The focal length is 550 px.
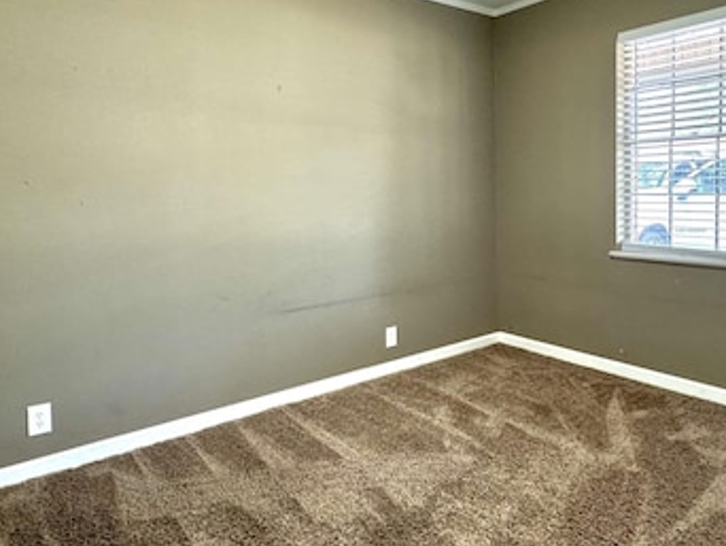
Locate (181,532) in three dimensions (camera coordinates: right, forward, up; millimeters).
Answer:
(-632, 2144, -913)

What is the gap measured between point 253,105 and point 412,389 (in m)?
1.87

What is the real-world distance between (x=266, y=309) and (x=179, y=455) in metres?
0.82

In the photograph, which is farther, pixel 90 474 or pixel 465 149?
pixel 465 149

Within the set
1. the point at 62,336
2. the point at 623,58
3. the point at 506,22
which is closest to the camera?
the point at 62,336

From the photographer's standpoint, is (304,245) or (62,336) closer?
(62,336)

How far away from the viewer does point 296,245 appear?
3.19 metres

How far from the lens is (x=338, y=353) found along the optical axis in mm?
3425

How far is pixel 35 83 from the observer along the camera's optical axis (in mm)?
2418

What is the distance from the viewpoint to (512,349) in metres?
4.00

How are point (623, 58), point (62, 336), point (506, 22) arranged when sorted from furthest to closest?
point (506, 22), point (623, 58), point (62, 336)

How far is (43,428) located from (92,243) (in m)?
0.81

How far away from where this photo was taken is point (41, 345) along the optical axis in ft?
8.39

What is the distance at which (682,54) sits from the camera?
283 cm

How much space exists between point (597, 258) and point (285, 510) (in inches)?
93.4

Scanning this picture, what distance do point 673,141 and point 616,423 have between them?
1.61m

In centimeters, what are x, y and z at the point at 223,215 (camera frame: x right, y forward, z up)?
(-71, 294, 32)

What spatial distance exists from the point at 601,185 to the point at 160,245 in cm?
258

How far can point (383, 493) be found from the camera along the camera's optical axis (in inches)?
90.0

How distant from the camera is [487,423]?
2.84 meters

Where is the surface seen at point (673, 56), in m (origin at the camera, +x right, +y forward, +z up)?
(1.79, 2.87, 1.25)

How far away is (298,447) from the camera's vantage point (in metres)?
2.73
